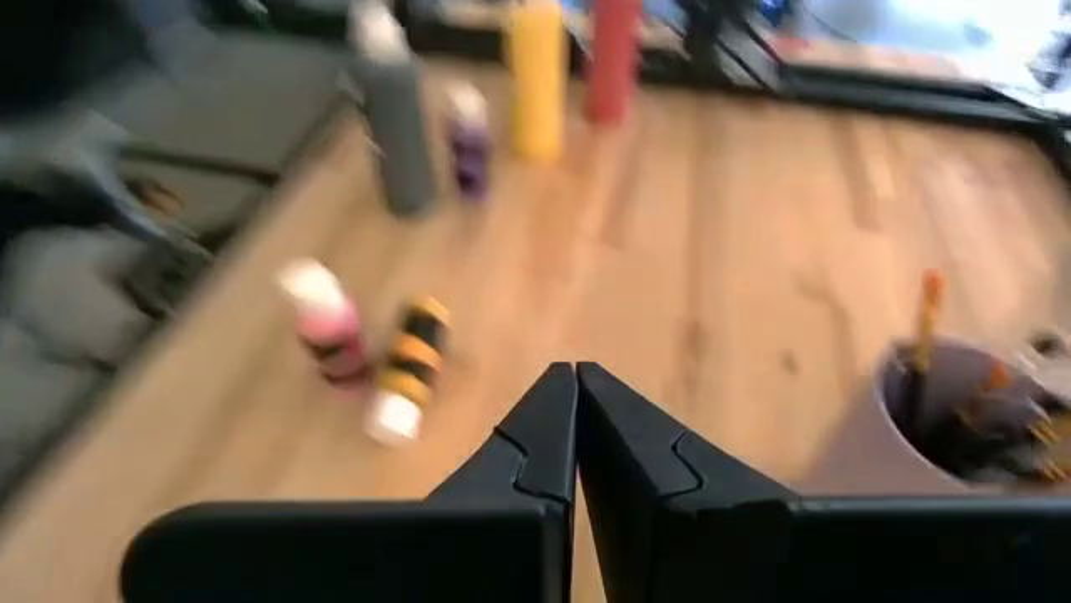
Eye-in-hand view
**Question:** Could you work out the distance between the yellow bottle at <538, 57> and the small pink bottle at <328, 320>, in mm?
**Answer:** It comes to 298 millimetres.

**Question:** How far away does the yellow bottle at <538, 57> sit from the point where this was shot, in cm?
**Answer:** The yellow bottle at <538, 57> sits about 46.9 centimetres away.

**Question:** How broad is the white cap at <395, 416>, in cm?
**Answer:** Roughly 3.1 centimetres.

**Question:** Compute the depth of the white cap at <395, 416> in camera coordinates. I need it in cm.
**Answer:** It's about 33.0 centimetres away.

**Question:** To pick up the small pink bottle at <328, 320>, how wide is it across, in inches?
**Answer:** 1.4 inches or so.

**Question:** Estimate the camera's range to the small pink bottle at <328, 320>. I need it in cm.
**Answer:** The depth is 31.2 centimetres.

